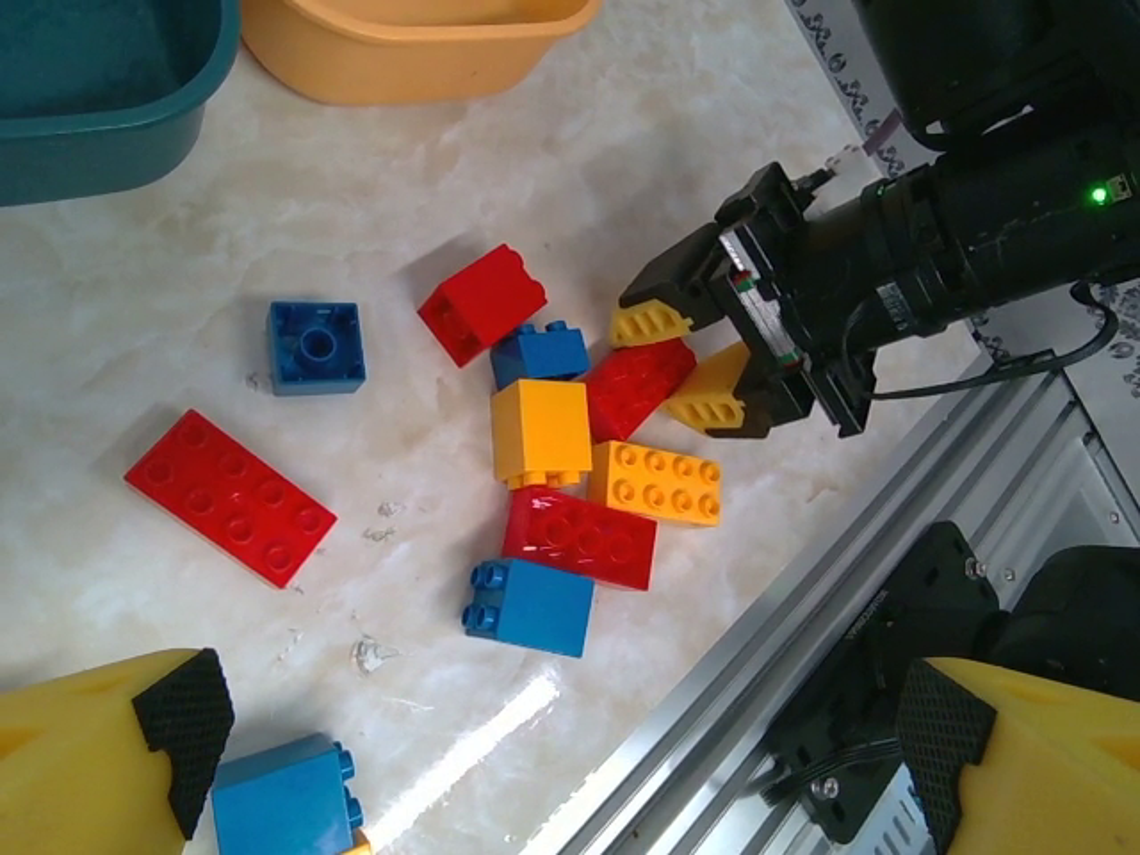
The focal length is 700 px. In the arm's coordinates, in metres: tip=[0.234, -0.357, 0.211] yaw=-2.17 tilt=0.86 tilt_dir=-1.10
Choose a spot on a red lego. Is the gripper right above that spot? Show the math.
Red lego: pixel (196, 472)
Spot straight below the gripper: (302, 647)
Offset right in the image ~ -0.044 m
Offset up in the image ~ 0.057 m
Image right, in the arm's axes = (cos(yaw), sin(yaw)) = (cos(-2.17), sin(-2.17)) = (-0.564, -0.826)
Image up, in the arm's axes = (-sin(yaw), cos(yaw)) = (0.826, -0.564)
Move = offset right * image right + offset up * image up = -0.044 * (-0.564, -0.826) + 0.057 * (0.826, -0.564) = (0.072, 0.004) m
Goal = tip + move = (0.234, -0.357) + (0.072, 0.004) = (0.306, -0.353) m
Length of the move = sqrt(0.072**2 + 0.004**2) = 0.072 m
Lined up (within 0.02 m)? 0.072 >= 0.02, so no
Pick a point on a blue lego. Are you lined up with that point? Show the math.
Blue lego: pixel (528, 604)
Spot straight below the gripper: (302, 647)
Offset right in the image ~ 0.076 m
Offset up in the image ~ 0.017 m
Image right, in the arm's axes = (cos(yaw), sin(yaw)) = (cos(-2.17), sin(-2.17)) = (-0.564, -0.826)
Image up, in the arm's axes = (-sin(yaw), cos(yaw)) = (0.826, -0.564)
Move = offset right * image right + offset up * image up = 0.076 * (-0.564, -0.826) + 0.017 * (0.826, -0.564) = (-0.029, -0.072) m
Goal = tip + move = (0.234, -0.357) + (-0.029, -0.072) = (0.205, -0.429) m
Length of the move = sqrt((-0.029)**2 + (-0.072)**2) = 0.078 m
Lined up (within 0.02 m)? 0.078 >= 0.02, so no
